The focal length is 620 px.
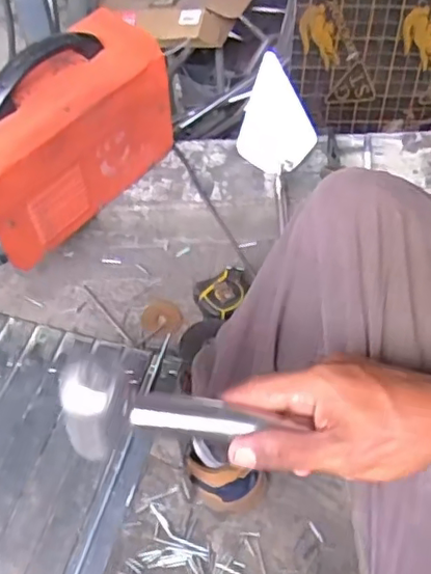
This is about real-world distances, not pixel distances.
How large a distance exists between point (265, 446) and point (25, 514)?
0.192 meters

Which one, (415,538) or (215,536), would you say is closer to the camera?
(415,538)

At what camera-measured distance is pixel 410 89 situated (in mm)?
1100

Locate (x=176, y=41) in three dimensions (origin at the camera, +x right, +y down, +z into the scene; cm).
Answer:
(-8.3, -53.3, 136.1)

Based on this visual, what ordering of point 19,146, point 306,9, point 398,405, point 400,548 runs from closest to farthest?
1. point 398,405
2. point 400,548
3. point 19,146
4. point 306,9

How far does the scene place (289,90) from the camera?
1.005 m

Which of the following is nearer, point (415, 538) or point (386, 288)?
point (415, 538)

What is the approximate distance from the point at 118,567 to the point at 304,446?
530 mm

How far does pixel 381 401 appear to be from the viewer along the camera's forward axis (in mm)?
342

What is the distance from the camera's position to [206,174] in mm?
1004

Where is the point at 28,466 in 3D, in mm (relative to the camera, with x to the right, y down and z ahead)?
(-135, 131, 455)

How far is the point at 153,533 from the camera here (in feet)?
2.626

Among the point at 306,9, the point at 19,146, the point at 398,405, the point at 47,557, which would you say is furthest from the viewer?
the point at 306,9

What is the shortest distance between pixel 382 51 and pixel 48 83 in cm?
57.2

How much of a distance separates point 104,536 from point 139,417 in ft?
0.379

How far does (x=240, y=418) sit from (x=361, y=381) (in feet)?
0.258

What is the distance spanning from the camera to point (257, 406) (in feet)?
1.232

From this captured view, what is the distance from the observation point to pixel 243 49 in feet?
5.465

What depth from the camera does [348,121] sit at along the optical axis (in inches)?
44.60

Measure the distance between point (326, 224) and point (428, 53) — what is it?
733mm

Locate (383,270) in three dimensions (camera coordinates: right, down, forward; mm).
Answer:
(127, -12, 456)

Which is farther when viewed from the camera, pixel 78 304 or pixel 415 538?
pixel 78 304

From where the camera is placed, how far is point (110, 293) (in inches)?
40.00
